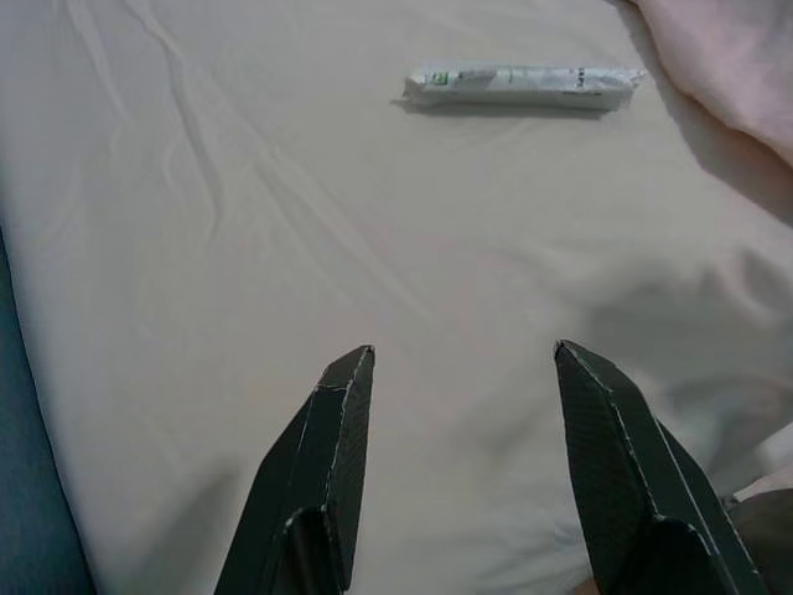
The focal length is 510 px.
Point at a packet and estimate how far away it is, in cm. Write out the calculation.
Position in the image: (521, 83)
Edges: (404, 84), (635, 90)
Size in pixels = sqrt((635 - 404)**2 + (90 - 84)**2) = 231 px
Physical size ~ 14.3 cm
Depth = focal length * physical size / size in pixels = 510 * 14.3 / 231 = 31.6 cm
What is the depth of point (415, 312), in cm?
24.1
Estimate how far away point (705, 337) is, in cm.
23.9
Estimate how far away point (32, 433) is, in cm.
20.6
